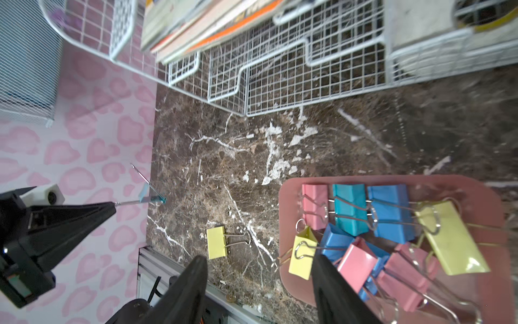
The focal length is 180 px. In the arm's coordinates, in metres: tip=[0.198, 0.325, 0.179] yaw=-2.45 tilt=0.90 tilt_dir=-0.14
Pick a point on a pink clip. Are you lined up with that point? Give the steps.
Pink clip: pixel (315, 196)
Going straight down, the gripper lands at: (342, 226)
Offset right in the picture ≈ -0.026 m
Offset up in the picture ≈ 0.032 m
Picture right, in the arm's axes = (cos(yaw), sin(yaw)) = (cos(-2.45), sin(-2.45)) = (-0.770, -0.638)
Picture up, in the arm's axes = (-sin(yaw), cos(yaw)) = (0.638, -0.770)
Move = offset right × picture right + offset up × picture up = -0.026 × (-0.770, -0.638) + 0.032 × (0.638, -0.770) = (0.040, -0.008) m
New position = tip + move = (0.198, 0.325) + (0.040, -0.008) = (0.238, 0.317) m
Length of the move = √(0.040² + (-0.008)²) = 0.041 m
Lined up (within 0.02 m)? 0.041 ≥ 0.02, so no
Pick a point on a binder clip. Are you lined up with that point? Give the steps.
Binder clip: pixel (216, 241)
Going straight down, the gripper lands at: (342, 226)
Offset right in the picture ≈ -0.224 m
Offset up in the picture ≈ -0.049 m
Picture right, in the arm's axes = (cos(yaw), sin(yaw)) = (cos(-2.45), sin(-2.45)) = (-0.770, -0.638)
Picture up, in the arm's axes = (-sin(yaw), cos(yaw)) = (0.638, -0.770)
Move = offset right × picture right + offset up × picture up = -0.224 × (-0.770, -0.638) + (-0.049) × (0.638, -0.770) = (0.141, 0.181) m
New position = tip + move = (0.198, 0.325) + (0.141, 0.181) = (0.339, 0.506) m
Length of the move = √(0.141² + 0.181²) = 0.229 m
Lined up (within 0.02 m)? 0.229 ≥ 0.02, so no
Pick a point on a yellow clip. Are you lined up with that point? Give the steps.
Yellow clip: pixel (459, 255)
Going straight down, the gripper lands at: (342, 226)
Offset right in the picture ≈ 0.089 m
Offset up in the picture ≈ -0.010 m
Picture right, in the arm's axes = (cos(yaw), sin(yaw)) = (cos(-2.45), sin(-2.45)) = (-0.770, -0.638)
Picture up, in the arm's axes = (-sin(yaw), cos(yaw)) = (0.638, -0.770)
Move = offset right × picture right + offset up × picture up = 0.089 × (-0.770, -0.638) + (-0.010) × (0.638, -0.770) = (-0.075, -0.049) m
New position = tip + move = (0.198, 0.325) + (-0.075, -0.049) = (0.123, 0.276) m
Length of the move = √((-0.075)² + (-0.049)²) = 0.090 m
Lined up (within 0.02 m)? 0.090 ≥ 0.02, so no
